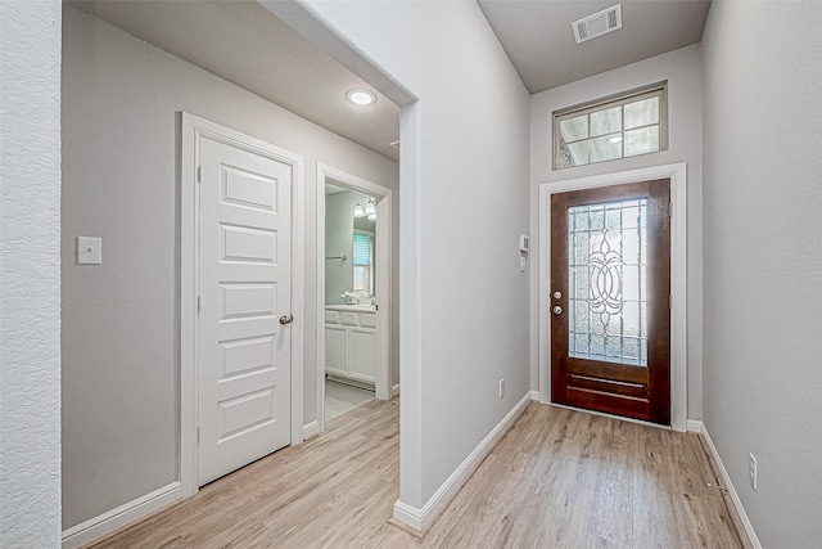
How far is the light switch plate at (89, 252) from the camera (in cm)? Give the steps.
Opposite edges: (89, 236), (89, 265)
True span ~ 13.0 cm
Span in the image = 265 - 236 = 29 px
Focal length ~ 370 px
Distance from the camera = focal length * true span / span in the image = 370 * 13.0 / 29 = 165.9 cm
